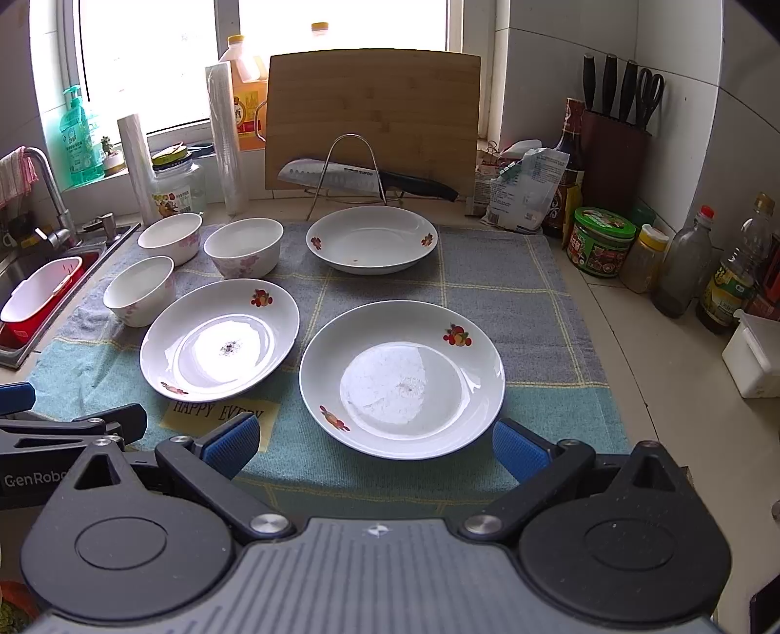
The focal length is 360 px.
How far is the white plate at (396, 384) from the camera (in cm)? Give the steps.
True size ≈ 17.9 cm
Edges: (301, 365), (503, 394)
Apparent size = sqrt((503 - 301)^2 + (394 - 365)^2) = 204 px
Distance from the camera = focal length * true size / apparent size = 360 * 17.9 / 204 = 31.6 cm
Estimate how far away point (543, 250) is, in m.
0.511
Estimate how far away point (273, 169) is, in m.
0.559
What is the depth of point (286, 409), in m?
0.320
